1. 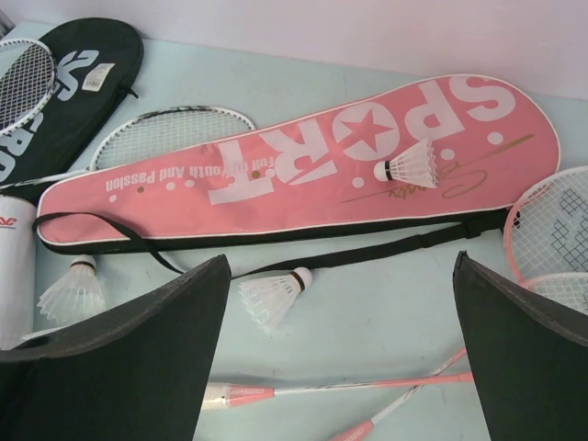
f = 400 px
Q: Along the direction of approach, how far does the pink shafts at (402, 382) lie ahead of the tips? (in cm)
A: 4.3
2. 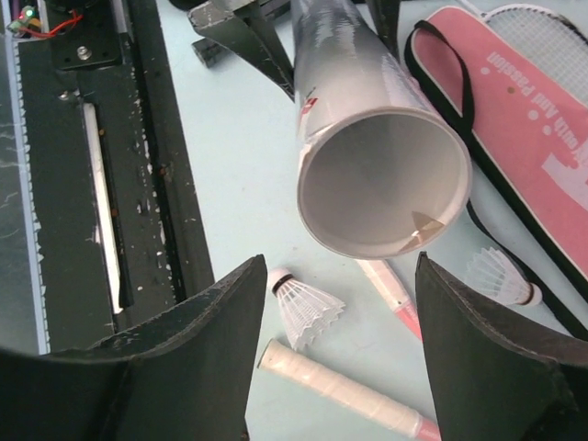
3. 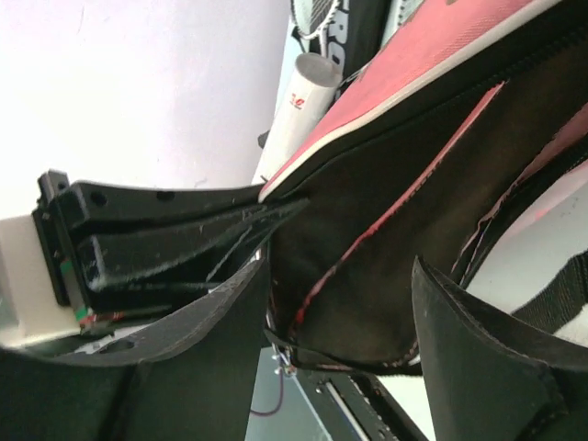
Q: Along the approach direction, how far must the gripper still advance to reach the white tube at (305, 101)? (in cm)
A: 37.5
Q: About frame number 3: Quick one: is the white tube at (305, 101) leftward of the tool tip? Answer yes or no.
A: Yes
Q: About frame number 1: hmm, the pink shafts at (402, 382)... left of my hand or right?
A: right
